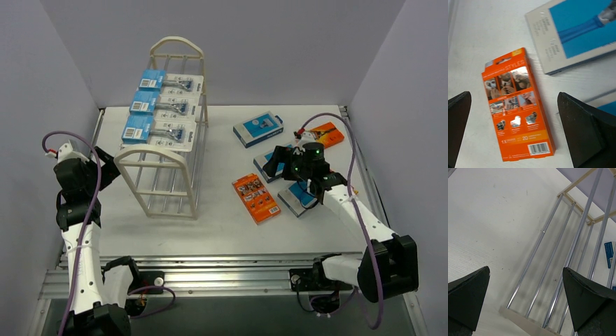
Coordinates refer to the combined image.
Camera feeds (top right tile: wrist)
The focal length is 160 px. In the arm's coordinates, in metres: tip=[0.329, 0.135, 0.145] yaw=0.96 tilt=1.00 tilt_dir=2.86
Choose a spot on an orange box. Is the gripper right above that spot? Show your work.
Orange box: pixel (517, 115)
Spot straight below the gripper: (548, 87)
Error right in the image ≈ -0.049 m
Error up in the image ≈ -0.049 m
Image right, in the arm's axes = (cos(yaw), sin(yaw)) = (cos(0.96), sin(0.96)) = (0.574, 0.819)
Image up, in the arm's axes = (-sin(yaw), cos(yaw)) = (-0.819, 0.574)
Move = error right * image right + error up * image up = -0.049 * (0.574, 0.819) + (-0.049) * (-0.819, 0.574) = (0.012, -0.068) m
Target = tip + move = (0.329, 0.135) + (0.012, -0.068) = (0.341, 0.067) m
Length of the move = sqrt(0.012^2 + (-0.068)^2) = 0.069 m
Lined up (within 0.02 m)? 0.069 >= 0.02, so no
